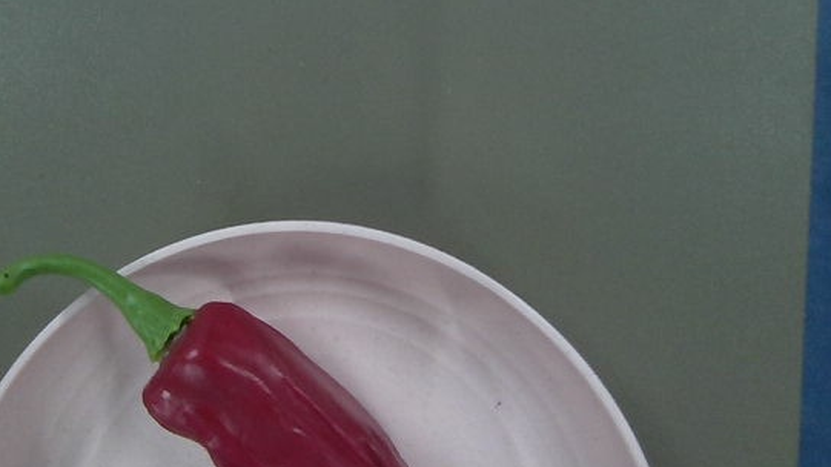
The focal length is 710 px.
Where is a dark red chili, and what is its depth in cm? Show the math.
Location: (283, 430)
Endpoints: (203, 445), (294, 344)
Apparent size = √((294 - 203)² + (445 - 344)²) = 136 px
Real size ≈ 3.6 cm
Depth = focal length × real size / apparent size = 710 × 3.6 / 136 = 18.8 cm
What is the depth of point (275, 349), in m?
0.189
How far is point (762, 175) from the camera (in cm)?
21.8
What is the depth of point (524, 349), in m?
0.198
